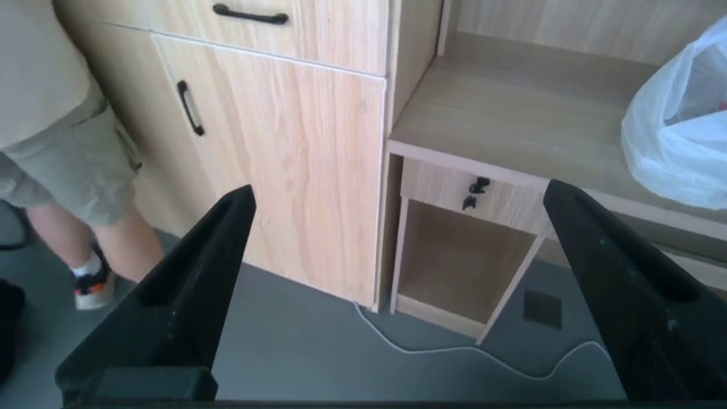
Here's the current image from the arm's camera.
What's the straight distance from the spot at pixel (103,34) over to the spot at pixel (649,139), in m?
Roughly 0.891 m in a straight line.
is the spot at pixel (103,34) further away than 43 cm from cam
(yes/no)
Yes
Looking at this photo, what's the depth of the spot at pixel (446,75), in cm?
Somewhere near 72.2 cm.
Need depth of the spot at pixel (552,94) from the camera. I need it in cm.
Around 68.5 cm.
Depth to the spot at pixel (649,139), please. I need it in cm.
I'd estimate 50.7 cm.
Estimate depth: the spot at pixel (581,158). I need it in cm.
58.0 cm, roughly.
